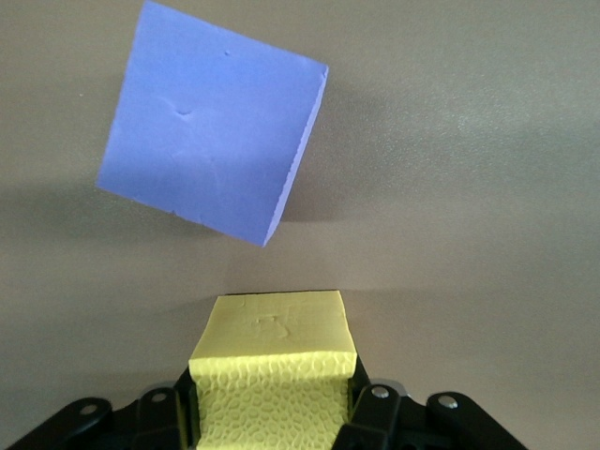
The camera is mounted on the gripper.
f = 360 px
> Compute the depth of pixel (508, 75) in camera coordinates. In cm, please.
16.6 centimeters
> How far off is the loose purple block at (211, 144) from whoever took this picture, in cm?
11.3 centimeters
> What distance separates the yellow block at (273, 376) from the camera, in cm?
12.5 centimeters
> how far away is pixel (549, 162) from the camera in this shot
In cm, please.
17.3 centimeters
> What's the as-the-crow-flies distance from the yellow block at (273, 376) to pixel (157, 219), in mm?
98 millimeters
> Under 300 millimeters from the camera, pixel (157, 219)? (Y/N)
Y
